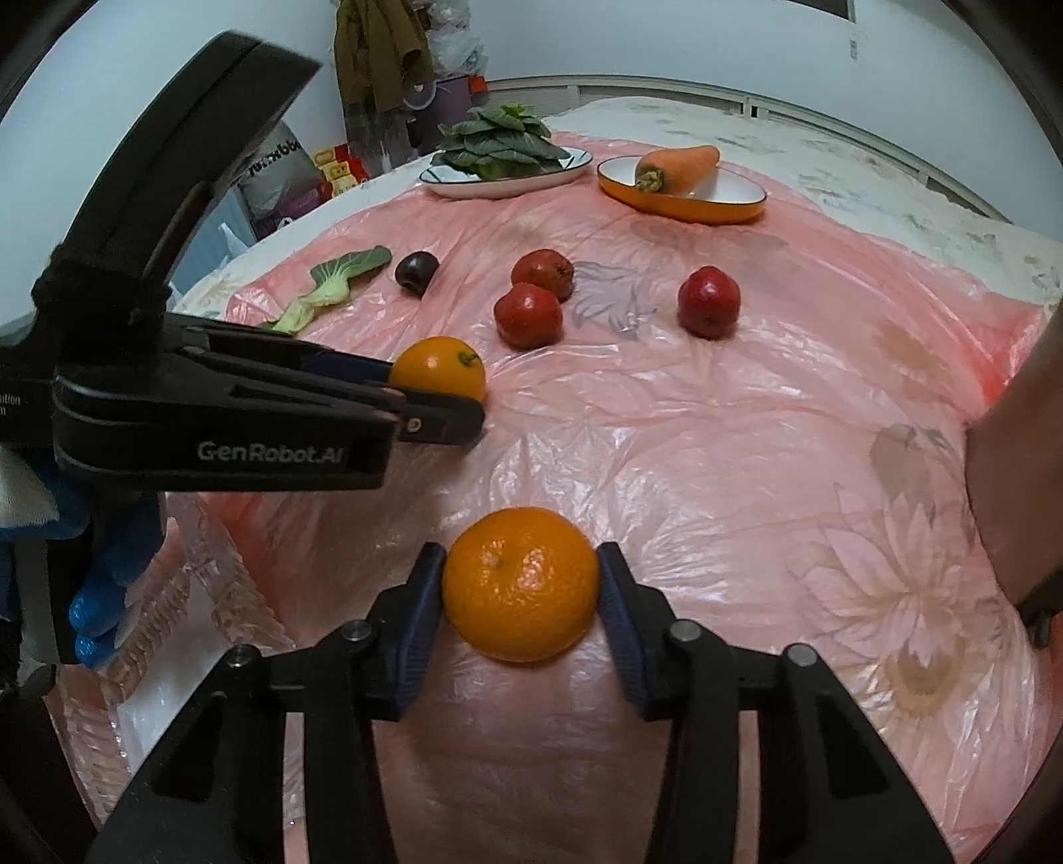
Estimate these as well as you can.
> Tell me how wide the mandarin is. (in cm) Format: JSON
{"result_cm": 4.2}
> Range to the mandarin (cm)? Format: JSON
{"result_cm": 9.9}
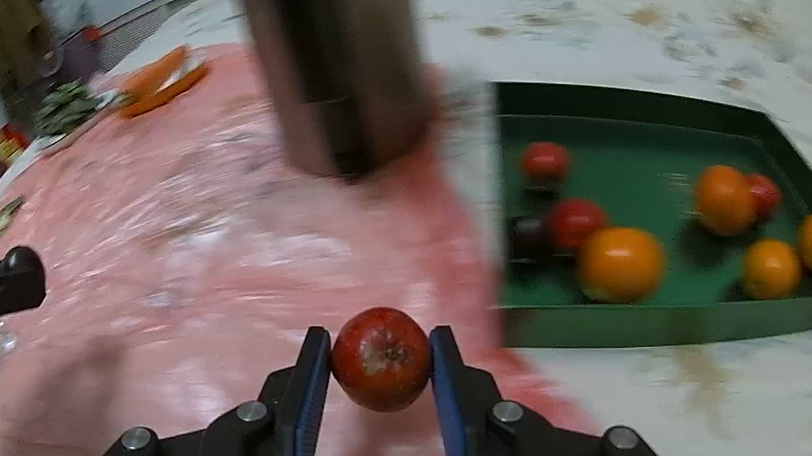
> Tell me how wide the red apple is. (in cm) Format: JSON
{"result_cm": 2.7}
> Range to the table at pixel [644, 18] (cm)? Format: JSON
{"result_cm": 42.6}
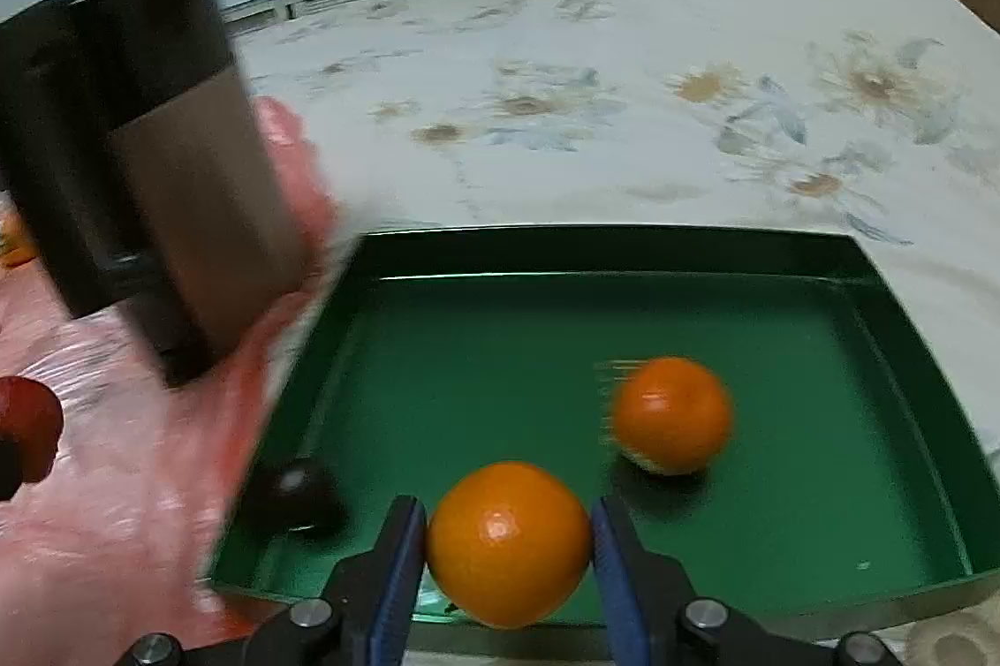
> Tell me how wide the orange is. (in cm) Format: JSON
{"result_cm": 3.5}
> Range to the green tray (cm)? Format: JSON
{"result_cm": 23.2}
